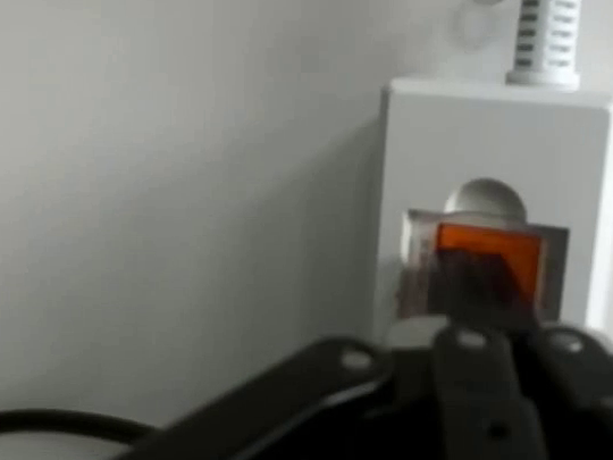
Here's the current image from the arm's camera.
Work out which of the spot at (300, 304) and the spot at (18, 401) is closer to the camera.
I'd say the spot at (300, 304).
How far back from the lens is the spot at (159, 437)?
Roughly 103 millimeters.
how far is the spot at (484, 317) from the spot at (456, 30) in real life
They're about 90 millimeters apart.
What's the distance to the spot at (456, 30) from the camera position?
Somewhere near 201 millimeters.
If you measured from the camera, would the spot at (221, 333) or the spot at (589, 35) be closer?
The spot at (589, 35) is closer.
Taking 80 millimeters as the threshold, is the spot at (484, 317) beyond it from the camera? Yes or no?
yes
